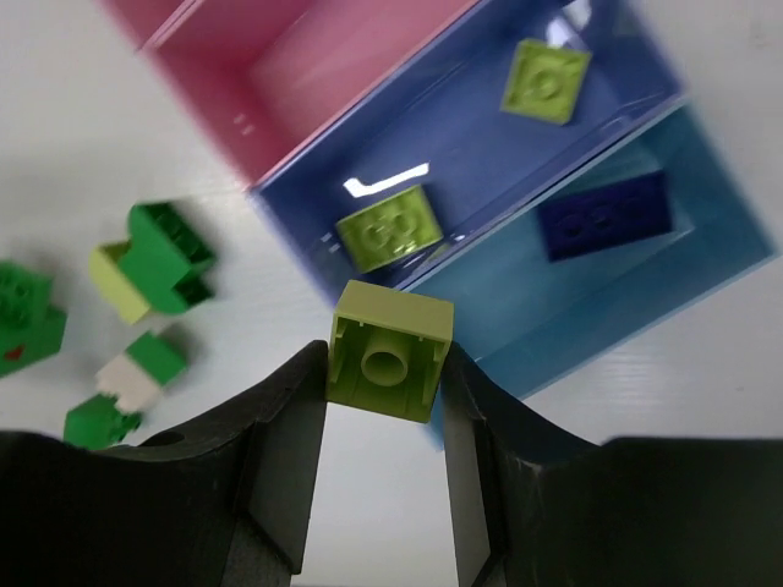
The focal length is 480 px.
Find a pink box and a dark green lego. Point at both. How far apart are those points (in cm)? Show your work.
Pink box: pixel (267, 72), depth ≈ 26.6 cm
Dark green lego: pixel (96, 427), depth ≈ 29.8 cm
Difference across the image ≈ 23.8 cm
Depth difference = 29.8 - 26.6 = 3.2 cm
Distance = √(difference across the image² + depth difference²) = √(23.8² + 3.2²) = 24.0 cm
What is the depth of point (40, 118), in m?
0.293
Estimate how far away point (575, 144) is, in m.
0.249
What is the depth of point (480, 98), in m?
0.253
